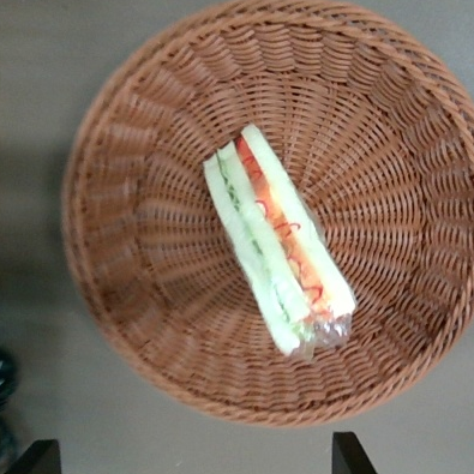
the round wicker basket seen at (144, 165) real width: 0.289 m.
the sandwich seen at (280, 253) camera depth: 0.269 m.
